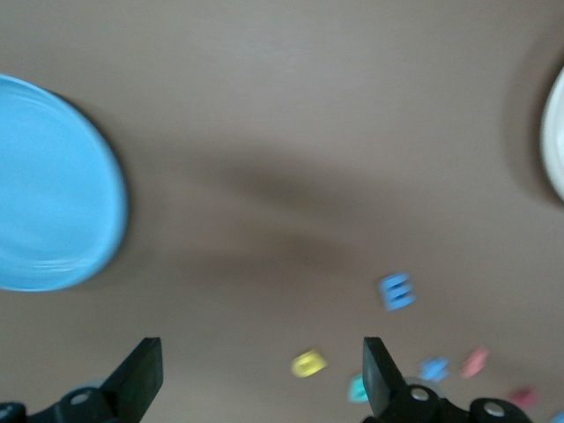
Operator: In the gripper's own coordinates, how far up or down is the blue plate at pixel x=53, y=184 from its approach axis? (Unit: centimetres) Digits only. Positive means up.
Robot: 7.7
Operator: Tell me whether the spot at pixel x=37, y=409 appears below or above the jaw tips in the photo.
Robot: below
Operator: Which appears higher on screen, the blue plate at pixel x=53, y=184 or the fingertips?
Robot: the blue plate at pixel x=53, y=184
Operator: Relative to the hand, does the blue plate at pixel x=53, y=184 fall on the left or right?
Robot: left
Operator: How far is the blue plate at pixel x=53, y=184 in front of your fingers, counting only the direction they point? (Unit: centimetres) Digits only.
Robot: 16.5
